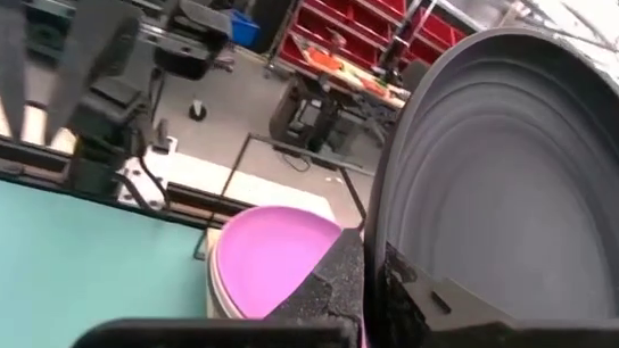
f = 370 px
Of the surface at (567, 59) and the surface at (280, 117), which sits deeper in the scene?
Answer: The surface at (280, 117).
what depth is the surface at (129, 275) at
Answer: 37.7 centimetres.
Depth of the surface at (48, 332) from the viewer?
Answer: 30.2 centimetres.
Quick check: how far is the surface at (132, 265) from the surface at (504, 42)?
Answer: 38.8 centimetres.
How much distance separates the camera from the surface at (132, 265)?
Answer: 38.8 centimetres.
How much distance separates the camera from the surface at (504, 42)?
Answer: 14.3 centimetres.
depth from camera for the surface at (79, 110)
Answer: 37.4 centimetres.
